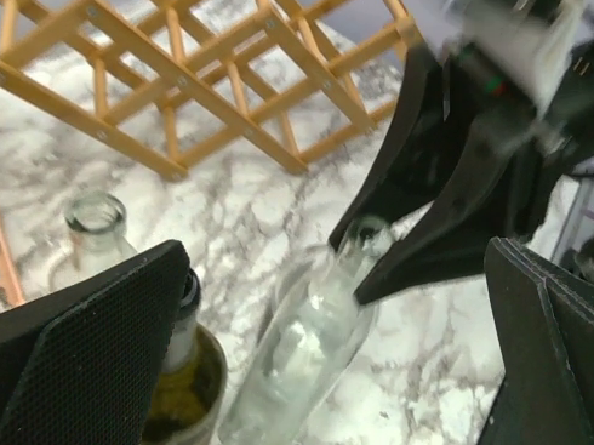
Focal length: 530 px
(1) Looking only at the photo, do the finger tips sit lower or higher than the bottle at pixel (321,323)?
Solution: Higher
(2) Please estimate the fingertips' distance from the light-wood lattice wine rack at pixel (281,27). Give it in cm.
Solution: 39.5 cm
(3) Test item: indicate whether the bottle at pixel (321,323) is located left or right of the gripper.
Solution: Left
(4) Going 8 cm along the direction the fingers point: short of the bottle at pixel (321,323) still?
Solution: No
